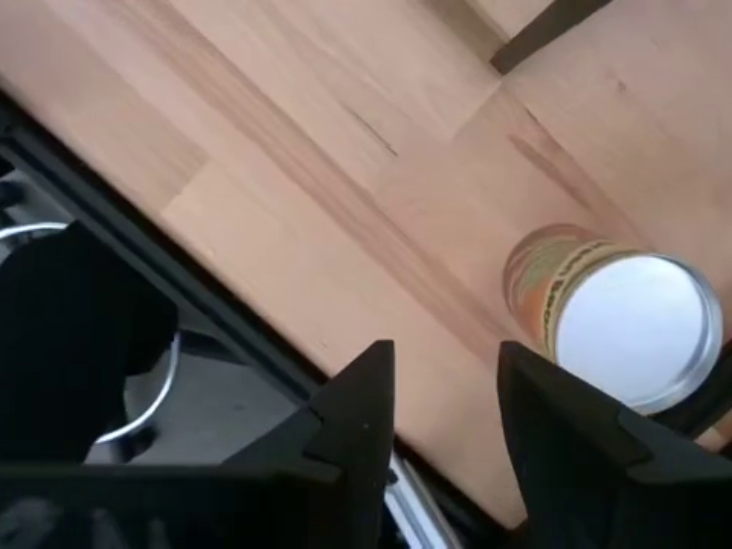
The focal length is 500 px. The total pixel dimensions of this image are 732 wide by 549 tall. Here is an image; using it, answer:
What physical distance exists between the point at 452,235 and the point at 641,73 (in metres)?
0.13

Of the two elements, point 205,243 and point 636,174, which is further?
point 205,243

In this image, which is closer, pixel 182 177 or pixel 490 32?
pixel 490 32

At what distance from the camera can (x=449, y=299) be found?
11.20 inches

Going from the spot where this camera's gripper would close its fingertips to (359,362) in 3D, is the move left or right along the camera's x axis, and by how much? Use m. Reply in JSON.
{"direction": "left", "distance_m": 0.021}

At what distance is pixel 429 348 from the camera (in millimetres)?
293

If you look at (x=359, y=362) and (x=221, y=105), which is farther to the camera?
(x=221, y=105)

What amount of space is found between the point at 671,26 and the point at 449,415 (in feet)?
0.82

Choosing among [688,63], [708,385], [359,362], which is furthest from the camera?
[708,385]

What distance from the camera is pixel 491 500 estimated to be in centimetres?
31.3

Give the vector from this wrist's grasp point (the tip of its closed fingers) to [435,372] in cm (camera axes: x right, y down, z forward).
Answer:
(2.2, 4.1, 18.8)

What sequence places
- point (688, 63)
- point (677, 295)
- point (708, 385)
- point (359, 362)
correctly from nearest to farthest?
point (359, 362) < point (677, 295) < point (688, 63) < point (708, 385)

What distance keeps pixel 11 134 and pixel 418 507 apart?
30.4 centimetres

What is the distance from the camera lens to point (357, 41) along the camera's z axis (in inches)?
10.09

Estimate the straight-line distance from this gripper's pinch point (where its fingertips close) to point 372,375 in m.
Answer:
0.03

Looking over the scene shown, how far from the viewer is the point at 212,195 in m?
0.28

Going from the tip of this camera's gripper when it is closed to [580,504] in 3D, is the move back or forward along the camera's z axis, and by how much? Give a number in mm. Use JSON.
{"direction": "back", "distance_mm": 45}

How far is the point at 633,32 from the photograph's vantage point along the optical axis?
0.24m

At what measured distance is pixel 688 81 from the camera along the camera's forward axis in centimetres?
24.6

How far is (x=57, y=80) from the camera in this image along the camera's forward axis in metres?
0.28

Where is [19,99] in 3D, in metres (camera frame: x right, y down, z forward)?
(-0.186, -0.094, 0.281)

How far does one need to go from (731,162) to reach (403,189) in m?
0.18

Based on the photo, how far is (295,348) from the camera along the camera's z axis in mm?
305

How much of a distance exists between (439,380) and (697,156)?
193 millimetres

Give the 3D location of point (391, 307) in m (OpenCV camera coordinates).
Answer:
(0.015, 0.019, 0.289)

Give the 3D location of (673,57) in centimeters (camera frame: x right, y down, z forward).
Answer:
(16.2, -11.5, 24.4)

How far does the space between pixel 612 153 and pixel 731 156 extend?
0.07 meters
